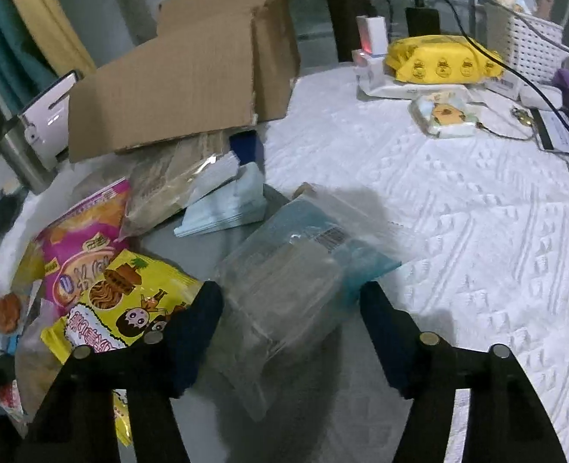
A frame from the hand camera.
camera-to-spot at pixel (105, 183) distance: 213 mm
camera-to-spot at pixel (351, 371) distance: 104 mm
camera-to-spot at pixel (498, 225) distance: 124 mm
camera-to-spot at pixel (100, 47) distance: 1174 mm
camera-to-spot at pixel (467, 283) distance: 112 mm
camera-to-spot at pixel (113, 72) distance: 202 mm
